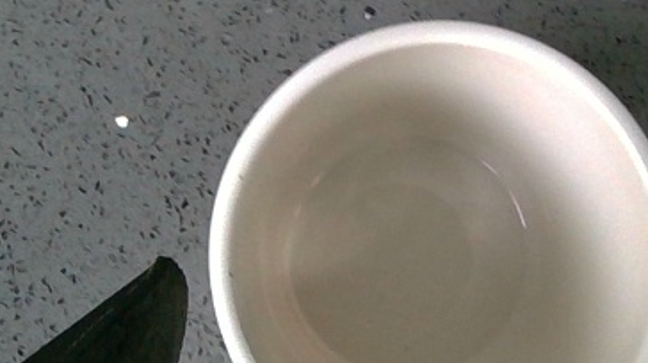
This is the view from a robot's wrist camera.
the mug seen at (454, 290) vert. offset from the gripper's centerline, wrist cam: down by 0.081 m
